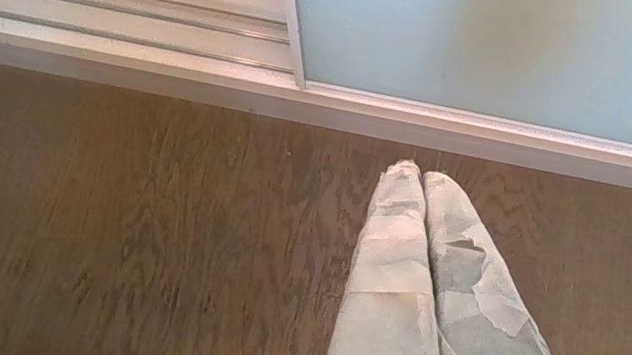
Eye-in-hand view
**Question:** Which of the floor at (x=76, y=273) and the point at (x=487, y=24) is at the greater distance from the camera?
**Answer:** the floor at (x=76, y=273)

